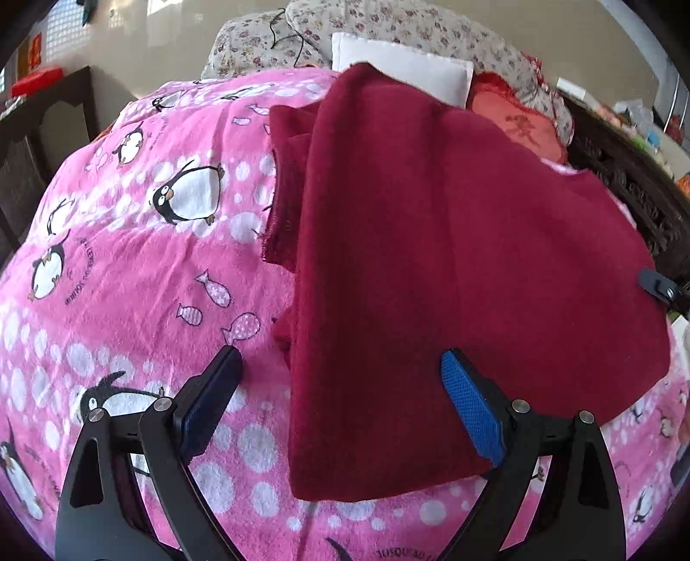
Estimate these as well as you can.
The picture puts the surface at (365,177) at a depth of 0.119 meters.
The surface at (191,379) has a depth from the camera of 0.080 meters.
The camera depth at the surface at (271,91) is 0.182 meters.
From the lens, the surface at (296,169) is about 0.114 meters away.
